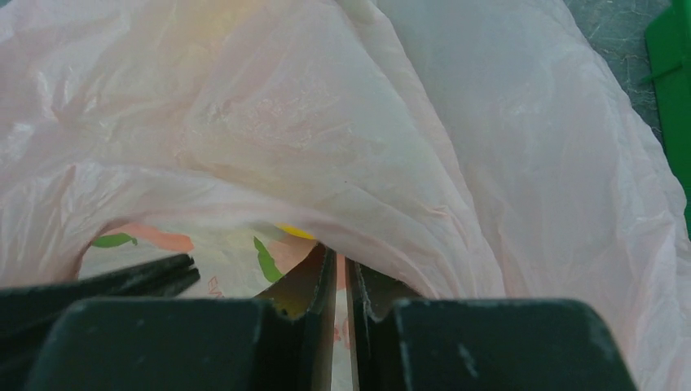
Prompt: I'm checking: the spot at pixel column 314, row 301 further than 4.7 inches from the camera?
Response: No.

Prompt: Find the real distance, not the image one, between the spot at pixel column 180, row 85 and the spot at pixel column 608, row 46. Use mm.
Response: Roughly 263 millimeters.

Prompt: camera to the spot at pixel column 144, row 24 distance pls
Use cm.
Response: Roughly 17.2 centimeters.

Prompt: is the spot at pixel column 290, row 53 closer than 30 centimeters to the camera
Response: Yes.

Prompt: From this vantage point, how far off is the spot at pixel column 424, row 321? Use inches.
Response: Roughly 1.3 inches.

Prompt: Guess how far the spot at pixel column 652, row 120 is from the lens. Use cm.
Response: Roughly 22.3 centimeters.

